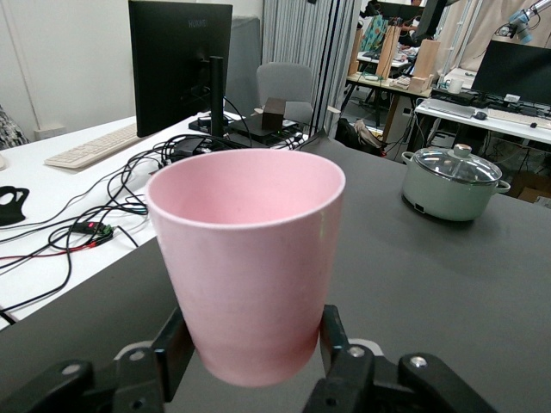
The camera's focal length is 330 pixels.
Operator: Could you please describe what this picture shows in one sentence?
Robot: A pink cup is positioned between the black fingers of a gripper above a dark grey table, with a lidded pot, a white desk with tangled cables, and computer monitors in the background.
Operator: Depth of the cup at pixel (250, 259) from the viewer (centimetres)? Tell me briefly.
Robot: 9 cm.
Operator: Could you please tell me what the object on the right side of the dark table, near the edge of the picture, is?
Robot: A light green pot with a glass lid.
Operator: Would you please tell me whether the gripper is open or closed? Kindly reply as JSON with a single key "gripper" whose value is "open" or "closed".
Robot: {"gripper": "open"}
